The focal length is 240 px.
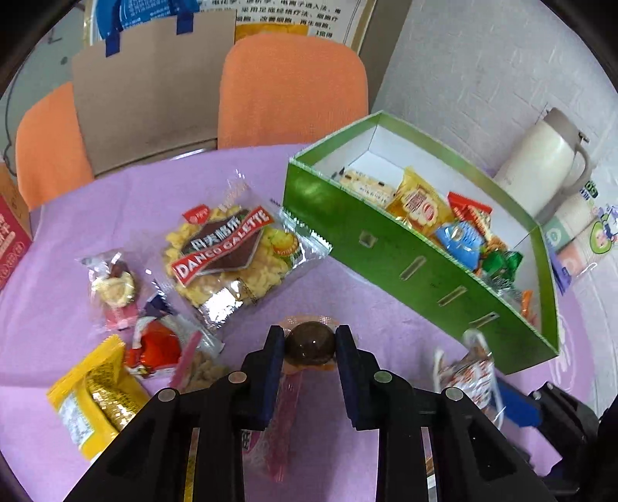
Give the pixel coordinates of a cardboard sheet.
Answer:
[155, 89]

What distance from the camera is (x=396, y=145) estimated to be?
0.280 meters

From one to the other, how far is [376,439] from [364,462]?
0.019 meters

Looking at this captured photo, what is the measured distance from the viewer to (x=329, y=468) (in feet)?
0.373

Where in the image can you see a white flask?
(541, 162)

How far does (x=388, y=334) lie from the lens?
17.1cm

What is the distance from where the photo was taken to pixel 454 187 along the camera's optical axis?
0.271 meters

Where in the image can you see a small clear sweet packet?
(114, 287)

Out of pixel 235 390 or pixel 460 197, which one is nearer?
pixel 235 390

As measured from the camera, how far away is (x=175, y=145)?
0.488 m

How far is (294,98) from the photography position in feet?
1.382

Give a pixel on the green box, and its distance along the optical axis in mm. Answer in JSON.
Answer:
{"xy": [386, 247], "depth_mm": 155}

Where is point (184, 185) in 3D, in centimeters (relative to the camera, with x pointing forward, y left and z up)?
(21.3, 13.1, 9.0)

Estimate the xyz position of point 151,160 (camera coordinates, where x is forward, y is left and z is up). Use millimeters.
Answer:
(472, 416, 291)

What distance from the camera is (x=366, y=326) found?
0.564ft

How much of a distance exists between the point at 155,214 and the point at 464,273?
25.9 cm

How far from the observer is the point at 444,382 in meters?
0.096

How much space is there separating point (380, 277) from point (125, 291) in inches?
7.51

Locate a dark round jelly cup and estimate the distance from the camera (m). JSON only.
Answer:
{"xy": [309, 342], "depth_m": 0.113}

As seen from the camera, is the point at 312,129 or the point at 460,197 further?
the point at 312,129

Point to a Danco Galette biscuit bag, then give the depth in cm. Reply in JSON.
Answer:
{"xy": [232, 251], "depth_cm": 14.9}

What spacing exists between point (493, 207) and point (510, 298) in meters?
0.166

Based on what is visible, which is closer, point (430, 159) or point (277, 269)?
point (277, 269)
